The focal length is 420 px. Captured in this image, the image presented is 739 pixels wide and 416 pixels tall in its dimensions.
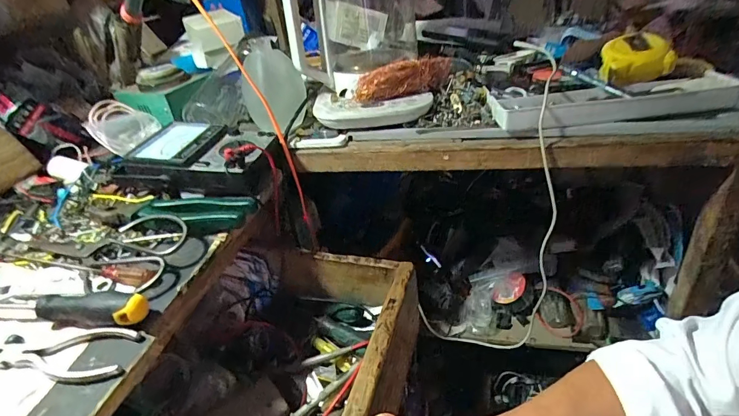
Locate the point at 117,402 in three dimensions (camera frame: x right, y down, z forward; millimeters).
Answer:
(-186, 144, 308)

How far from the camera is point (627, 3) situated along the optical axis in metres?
2.05

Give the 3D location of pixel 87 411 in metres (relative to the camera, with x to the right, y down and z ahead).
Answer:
(-0.201, 0.146, 0.297)

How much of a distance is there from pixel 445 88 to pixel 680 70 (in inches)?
11.23

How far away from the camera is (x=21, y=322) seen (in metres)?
0.37

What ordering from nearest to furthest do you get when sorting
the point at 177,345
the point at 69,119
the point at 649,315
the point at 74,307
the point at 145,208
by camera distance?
1. the point at 74,307
2. the point at 145,208
3. the point at 177,345
4. the point at 69,119
5. the point at 649,315

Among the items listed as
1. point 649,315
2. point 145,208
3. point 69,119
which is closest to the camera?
point 145,208

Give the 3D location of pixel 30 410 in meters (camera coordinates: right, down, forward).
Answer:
(-0.247, 0.148, 0.303)

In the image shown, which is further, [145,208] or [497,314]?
[497,314]

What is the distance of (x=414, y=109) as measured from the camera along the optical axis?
22.04 inches

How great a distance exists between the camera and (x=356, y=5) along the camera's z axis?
2.242 ft

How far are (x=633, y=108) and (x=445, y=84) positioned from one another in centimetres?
23.9

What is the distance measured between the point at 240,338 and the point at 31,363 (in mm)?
230

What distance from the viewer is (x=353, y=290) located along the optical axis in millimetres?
541

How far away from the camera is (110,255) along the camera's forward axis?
43.6 cm

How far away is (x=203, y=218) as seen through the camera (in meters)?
0.44

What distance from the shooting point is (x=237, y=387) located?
472mm

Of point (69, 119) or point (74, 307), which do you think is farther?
point (69, 119)

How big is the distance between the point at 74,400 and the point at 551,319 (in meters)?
0.70

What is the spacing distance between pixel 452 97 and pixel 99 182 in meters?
0.49

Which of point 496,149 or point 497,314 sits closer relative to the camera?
point 496,149

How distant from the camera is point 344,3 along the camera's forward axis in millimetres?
670

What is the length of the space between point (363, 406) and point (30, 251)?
1.272 ft
